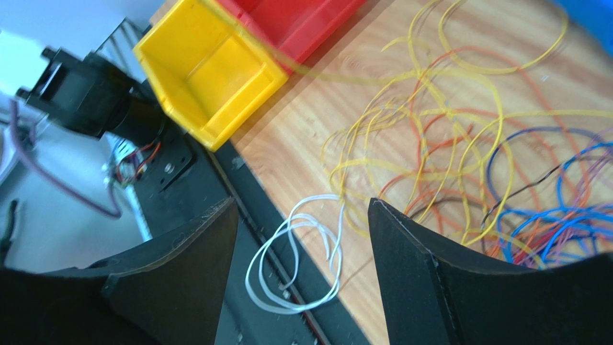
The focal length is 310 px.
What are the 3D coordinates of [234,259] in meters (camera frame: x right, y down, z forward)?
(-0.072, 0.094, 0.327)

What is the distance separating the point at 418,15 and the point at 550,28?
11.6 cm

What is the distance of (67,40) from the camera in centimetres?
58.2

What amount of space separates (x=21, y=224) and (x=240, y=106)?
488mm

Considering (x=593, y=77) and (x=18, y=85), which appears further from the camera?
(x=18, y=85)

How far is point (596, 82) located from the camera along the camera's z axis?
236mm

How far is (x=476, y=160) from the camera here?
0.256 meters

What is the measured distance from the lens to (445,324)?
2.65 inches

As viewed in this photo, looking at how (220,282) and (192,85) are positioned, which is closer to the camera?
(220,282)

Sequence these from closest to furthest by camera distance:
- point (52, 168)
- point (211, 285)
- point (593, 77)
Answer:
point (211, 285), point (593, 77), point (52, 168)

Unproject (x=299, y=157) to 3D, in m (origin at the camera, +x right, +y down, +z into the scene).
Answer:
(-0.004, -0.015, 0.333)

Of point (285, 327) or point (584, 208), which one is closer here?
point (584, 208)

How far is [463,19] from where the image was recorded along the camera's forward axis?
29.9 cm

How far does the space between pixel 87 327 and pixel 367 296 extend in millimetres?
241

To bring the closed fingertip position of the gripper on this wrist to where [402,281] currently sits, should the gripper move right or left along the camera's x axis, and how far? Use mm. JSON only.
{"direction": "right", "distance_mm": 32}

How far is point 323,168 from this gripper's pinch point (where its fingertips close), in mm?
169

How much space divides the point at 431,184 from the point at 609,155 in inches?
4.71

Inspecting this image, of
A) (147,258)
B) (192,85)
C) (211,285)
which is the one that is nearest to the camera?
(147,258)

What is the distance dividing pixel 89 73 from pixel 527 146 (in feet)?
1.377

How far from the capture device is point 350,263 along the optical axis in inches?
10.85

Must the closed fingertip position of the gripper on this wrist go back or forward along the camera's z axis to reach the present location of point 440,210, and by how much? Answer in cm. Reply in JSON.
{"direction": "forward", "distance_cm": 10.6}

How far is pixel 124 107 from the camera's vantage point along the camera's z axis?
1.227ft

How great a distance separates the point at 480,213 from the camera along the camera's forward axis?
0.795ft

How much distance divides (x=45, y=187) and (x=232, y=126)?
1.412 feet

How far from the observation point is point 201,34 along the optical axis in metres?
0.422

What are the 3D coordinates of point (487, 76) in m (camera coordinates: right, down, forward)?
(0.165, -0.085, 0.273)

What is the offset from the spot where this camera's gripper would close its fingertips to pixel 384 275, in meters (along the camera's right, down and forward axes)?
(0.032, 0.023, -0.031)
